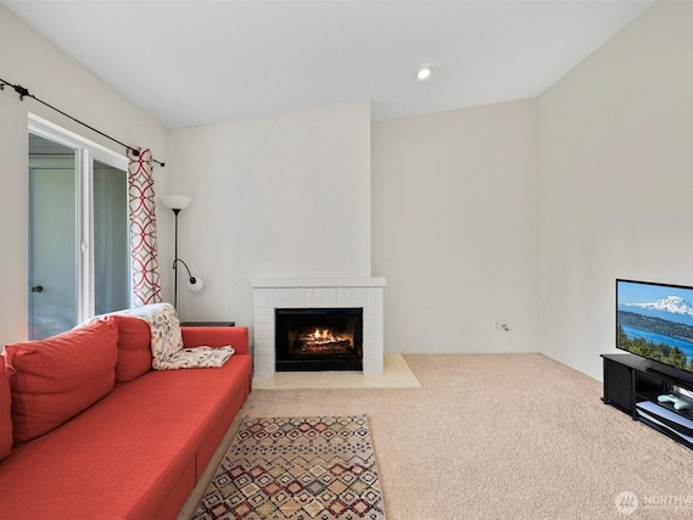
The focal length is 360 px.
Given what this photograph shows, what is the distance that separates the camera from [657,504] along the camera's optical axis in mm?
1762

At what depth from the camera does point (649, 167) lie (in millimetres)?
2913

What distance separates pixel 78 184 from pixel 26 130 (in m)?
0.64

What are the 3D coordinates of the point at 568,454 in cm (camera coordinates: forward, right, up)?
(217, 131, -116)

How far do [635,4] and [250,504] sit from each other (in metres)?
4.24

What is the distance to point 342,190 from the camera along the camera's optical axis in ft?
12.4

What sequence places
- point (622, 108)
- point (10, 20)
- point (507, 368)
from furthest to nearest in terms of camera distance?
point (507, 368), point (622, 108), point (10, 20)

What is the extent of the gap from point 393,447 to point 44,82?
9.97ft

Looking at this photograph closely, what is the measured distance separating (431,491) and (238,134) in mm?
3502

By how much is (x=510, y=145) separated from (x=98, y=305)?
463cm

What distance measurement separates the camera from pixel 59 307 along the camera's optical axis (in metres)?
2.37

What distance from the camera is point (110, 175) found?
2.91 meters

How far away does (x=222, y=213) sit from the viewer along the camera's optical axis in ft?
12.3

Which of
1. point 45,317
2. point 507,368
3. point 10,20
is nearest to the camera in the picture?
point 10,20

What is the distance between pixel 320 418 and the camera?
8.59 ft

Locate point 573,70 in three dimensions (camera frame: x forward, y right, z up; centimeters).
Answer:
(376, 232, 195)

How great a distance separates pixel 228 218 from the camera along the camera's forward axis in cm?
375

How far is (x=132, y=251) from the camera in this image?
3.07 metres

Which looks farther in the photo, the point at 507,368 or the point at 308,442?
the point at 507,368

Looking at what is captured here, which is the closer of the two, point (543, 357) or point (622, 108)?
point (622, 108)

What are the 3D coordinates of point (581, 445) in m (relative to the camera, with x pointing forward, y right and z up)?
(2.29, 1.47, -1.16)

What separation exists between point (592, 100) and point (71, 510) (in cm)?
462

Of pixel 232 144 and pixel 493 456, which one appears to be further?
pixel 232 144
